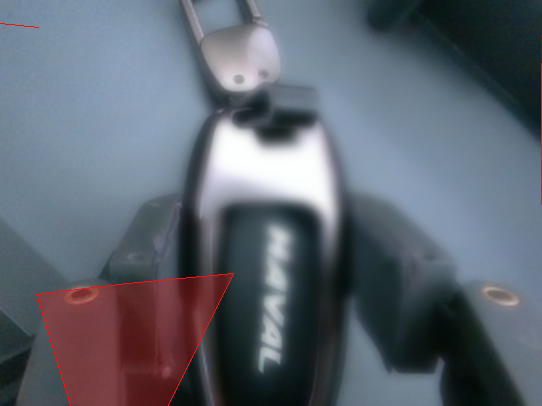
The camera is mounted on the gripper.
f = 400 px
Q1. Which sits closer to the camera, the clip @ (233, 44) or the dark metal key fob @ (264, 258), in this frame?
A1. The dark metal key fob

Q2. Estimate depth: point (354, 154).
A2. 124 mm

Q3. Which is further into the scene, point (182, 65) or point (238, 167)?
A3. Point (182, 65)

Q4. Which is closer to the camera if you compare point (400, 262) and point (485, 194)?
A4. Point (400, 262)

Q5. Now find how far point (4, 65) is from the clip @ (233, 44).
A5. 66 mm

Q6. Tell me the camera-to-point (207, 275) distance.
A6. 84 mm

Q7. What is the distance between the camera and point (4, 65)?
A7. 106 mm

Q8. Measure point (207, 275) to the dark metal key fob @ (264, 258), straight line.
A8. 13 mm

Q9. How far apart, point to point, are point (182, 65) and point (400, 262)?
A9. 84 mm

